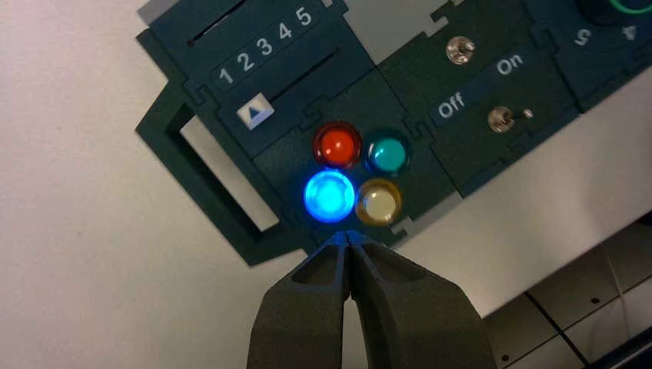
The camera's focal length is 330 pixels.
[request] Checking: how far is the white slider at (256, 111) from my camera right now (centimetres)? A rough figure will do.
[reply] Maybe 20 cm.
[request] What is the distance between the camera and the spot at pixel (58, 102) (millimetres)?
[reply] Estimated at 280 mm.
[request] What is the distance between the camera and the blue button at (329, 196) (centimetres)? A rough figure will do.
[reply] 21 cm or so.
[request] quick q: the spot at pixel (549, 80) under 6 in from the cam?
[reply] Nope.
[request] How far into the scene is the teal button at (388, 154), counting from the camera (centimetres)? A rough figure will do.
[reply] Approximately 21 cm.
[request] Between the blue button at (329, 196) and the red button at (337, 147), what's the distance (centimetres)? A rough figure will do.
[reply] It comes to 3 cm.
